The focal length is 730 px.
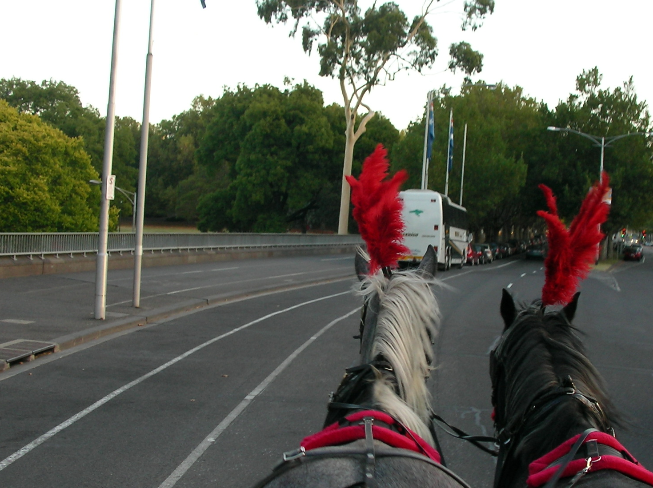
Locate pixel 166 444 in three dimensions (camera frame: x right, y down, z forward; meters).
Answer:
(-1.33, 1.68, 6.20)

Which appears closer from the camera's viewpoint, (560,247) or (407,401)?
(407,401)

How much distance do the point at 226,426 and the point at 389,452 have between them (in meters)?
4.69

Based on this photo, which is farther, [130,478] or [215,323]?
[215,323]

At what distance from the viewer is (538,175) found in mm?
58334

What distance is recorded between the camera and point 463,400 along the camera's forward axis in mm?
8087

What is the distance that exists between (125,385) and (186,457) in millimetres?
3007

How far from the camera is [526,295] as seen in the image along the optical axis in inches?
850

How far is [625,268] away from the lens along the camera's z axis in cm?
5151

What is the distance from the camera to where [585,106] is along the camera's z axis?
5755 centimetres

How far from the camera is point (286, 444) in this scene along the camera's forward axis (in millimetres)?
6182

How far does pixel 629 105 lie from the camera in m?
56.5

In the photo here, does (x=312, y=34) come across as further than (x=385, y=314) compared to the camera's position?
Yes

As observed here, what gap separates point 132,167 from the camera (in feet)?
235

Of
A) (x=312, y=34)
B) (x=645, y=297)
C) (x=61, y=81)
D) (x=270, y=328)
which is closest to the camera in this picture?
(x=270, y=328)

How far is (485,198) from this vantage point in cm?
5564

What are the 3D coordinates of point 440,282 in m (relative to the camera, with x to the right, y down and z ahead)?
(0.72, 0.24, 4.54)

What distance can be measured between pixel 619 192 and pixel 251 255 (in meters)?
31.2

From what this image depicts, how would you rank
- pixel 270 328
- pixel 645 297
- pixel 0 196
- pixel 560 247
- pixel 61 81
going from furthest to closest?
pixel 61 81 → pixel 0 196 → pixel 645 297 → pixel 270 328 → pixel 560 247

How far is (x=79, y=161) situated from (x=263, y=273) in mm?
11132

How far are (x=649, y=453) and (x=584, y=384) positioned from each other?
359 cm

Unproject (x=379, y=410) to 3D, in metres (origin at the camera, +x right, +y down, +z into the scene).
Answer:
(0.21, 0.65, 2.81)

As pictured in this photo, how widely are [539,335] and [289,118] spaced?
187 feet
